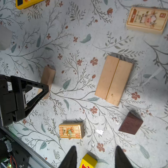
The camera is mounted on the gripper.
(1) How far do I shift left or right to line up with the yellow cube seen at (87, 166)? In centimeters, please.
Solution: left by 1.5 cm
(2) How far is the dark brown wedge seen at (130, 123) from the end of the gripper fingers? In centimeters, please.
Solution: approx. 10.4 cm
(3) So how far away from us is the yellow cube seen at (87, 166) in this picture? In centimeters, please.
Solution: approx. 21.4 cm
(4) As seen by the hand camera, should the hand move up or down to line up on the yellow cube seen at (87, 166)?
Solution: down
